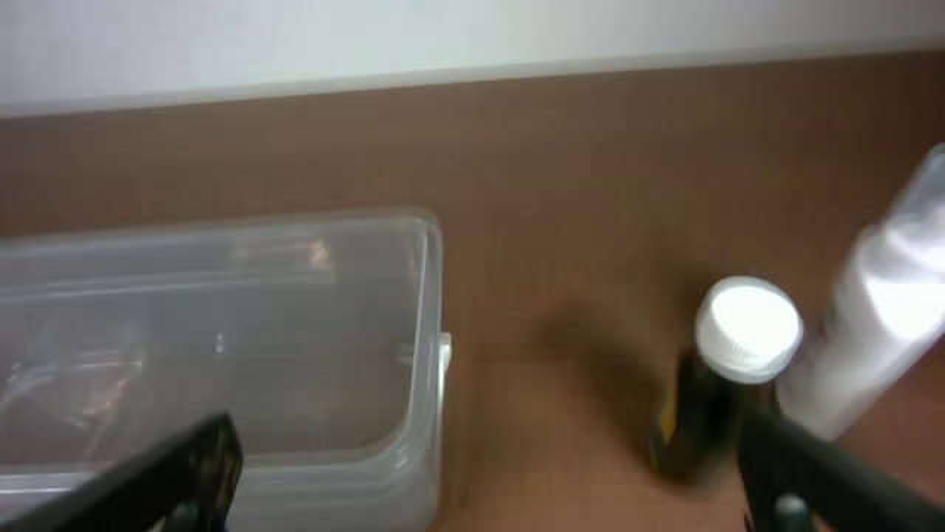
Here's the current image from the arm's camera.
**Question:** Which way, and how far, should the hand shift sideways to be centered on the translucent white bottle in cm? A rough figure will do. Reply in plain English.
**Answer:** That's 16 centimetres right.

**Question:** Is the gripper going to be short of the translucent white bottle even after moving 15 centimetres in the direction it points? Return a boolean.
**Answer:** false

